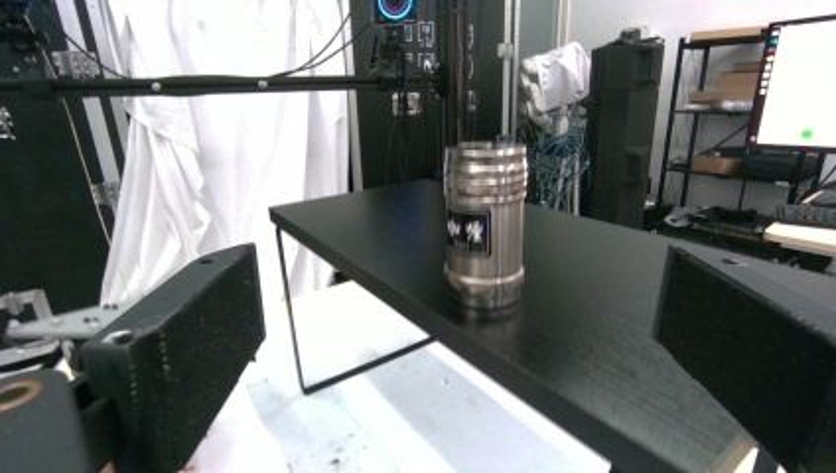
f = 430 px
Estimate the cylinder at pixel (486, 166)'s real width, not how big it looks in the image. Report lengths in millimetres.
Around 37 millimetres across.
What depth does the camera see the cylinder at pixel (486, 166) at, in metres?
Maybe 0.196 metres.
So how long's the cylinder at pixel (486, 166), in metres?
0.082 metres or so.
